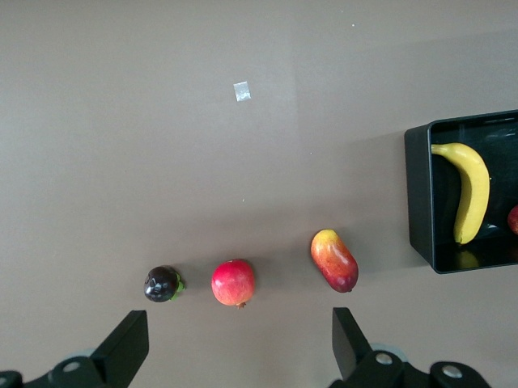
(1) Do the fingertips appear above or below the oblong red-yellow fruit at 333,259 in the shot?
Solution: Below.
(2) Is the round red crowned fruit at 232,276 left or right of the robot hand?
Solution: Left.
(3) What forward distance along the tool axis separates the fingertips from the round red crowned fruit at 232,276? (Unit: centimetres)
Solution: About 36.4 cm.
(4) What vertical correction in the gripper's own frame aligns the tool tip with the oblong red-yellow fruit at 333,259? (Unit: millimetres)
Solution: Down by 78 mm.
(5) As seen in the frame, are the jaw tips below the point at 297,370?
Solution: No.
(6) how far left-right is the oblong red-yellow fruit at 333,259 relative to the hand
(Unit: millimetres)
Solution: Right by 135 mm.
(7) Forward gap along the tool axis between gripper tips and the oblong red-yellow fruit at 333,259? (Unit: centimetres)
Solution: About 37.4 cm.
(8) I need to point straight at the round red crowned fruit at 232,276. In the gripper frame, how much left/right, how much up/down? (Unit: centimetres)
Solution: Left by 4.0 cm and down by 10.6 cm.
